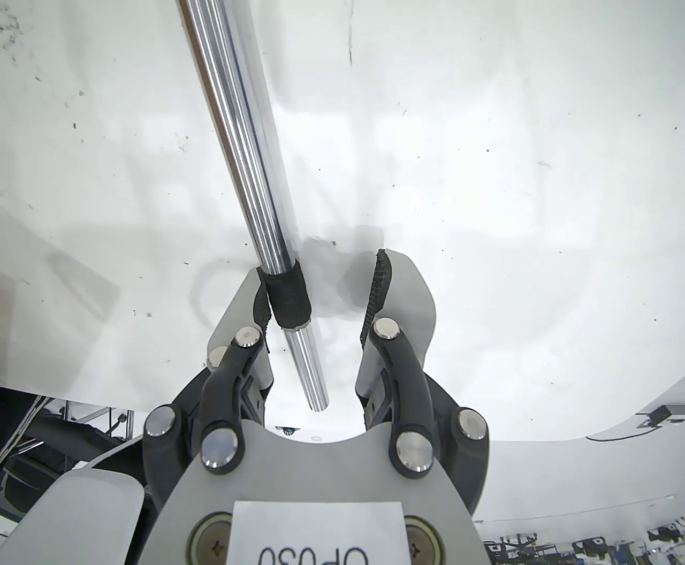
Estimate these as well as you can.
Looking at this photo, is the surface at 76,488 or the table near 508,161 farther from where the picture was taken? the surface at 76,488
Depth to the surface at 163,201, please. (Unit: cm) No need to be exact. around 11 centimetres
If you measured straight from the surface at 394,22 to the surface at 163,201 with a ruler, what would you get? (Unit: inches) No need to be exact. around 4 inches
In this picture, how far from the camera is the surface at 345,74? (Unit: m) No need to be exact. around 0.08 metres
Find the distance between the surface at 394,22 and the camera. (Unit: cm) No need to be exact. around 7 centimetres
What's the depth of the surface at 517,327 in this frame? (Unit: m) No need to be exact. around 0.14 metres
